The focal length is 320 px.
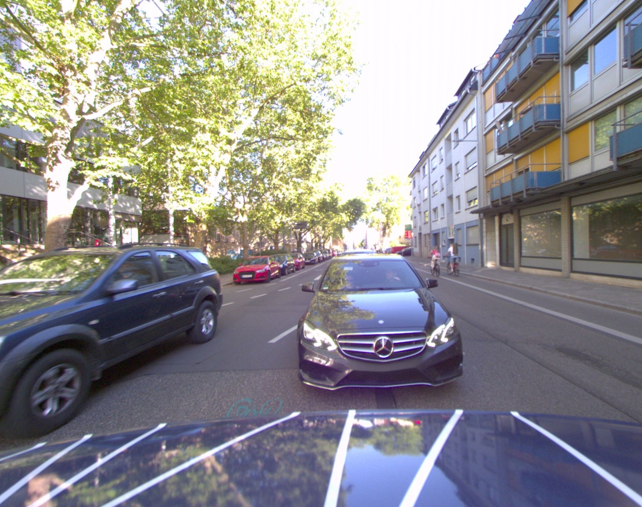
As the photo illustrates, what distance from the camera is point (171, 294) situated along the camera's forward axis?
491 cm

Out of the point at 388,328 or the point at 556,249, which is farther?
the point at 556,249

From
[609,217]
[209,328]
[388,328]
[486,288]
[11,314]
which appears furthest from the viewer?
[609,217]

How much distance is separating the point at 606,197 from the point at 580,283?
3321 mm

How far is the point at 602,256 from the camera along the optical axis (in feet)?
50.0

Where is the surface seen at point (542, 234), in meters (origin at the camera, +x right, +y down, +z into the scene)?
(11.81, -0.99, 15.60)

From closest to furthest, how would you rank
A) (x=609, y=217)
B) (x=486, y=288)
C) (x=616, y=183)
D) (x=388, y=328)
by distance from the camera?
(x=388, y=328), (x=616, y=183), (x=486, y=288), (x=609, y=217)

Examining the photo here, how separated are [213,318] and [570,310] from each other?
866 cm

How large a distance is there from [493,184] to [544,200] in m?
2.89

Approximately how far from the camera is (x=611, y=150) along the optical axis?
797cm

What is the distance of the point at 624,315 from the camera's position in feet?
21.9

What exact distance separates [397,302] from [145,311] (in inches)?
130

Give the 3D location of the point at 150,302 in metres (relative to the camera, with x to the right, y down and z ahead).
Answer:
(-2.24, 0.65, 4.51)

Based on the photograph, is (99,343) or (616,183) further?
(616,183)

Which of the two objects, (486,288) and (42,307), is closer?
(42,307)

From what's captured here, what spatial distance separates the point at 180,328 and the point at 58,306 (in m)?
1.66

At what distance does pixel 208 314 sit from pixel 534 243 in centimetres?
1663

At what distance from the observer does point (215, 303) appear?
247 inches

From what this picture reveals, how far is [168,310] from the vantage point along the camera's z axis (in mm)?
4725

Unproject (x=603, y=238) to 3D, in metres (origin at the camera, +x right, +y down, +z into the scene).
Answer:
(14.99, -0.77, 15.22)

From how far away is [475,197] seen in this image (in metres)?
21.7

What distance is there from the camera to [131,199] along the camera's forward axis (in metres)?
32.5

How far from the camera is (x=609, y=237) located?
49.8 feet
